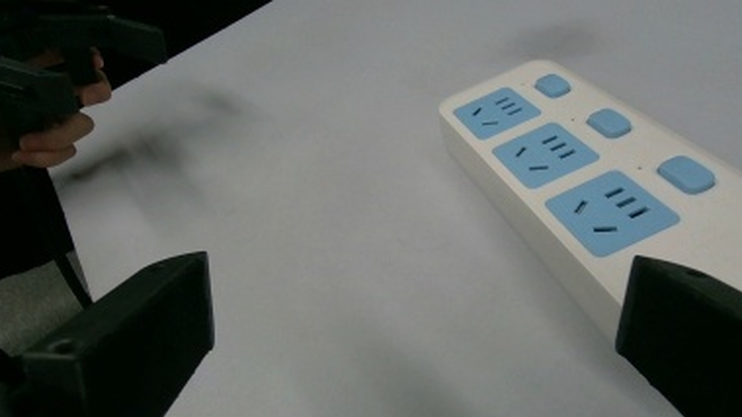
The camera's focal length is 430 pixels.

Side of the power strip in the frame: right.
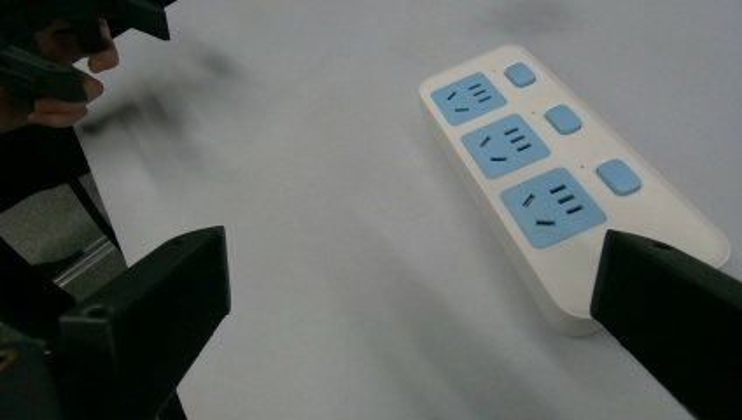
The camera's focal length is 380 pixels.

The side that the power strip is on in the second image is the right.
